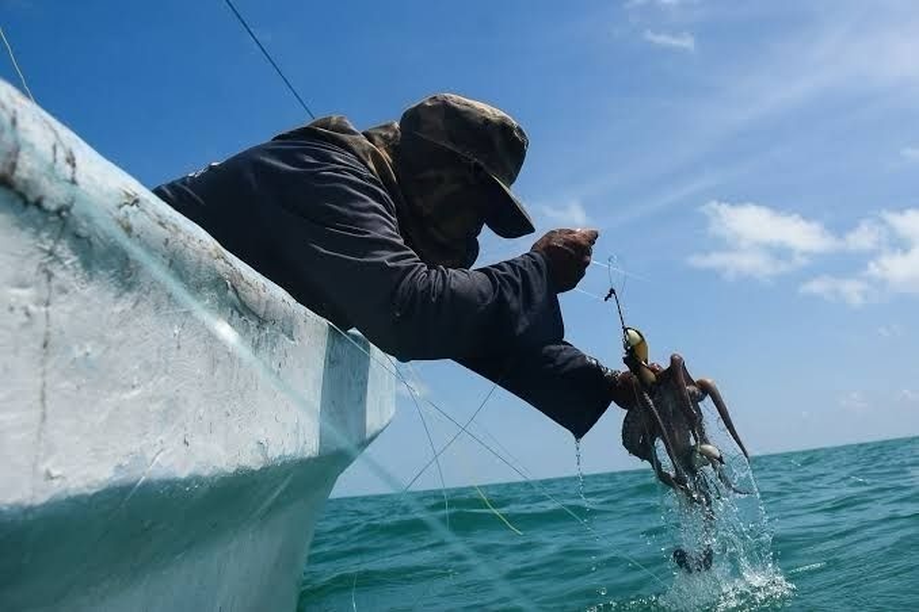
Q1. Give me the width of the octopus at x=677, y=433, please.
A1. 20.2 cm

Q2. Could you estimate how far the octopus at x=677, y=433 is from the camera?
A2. 223.3 cm

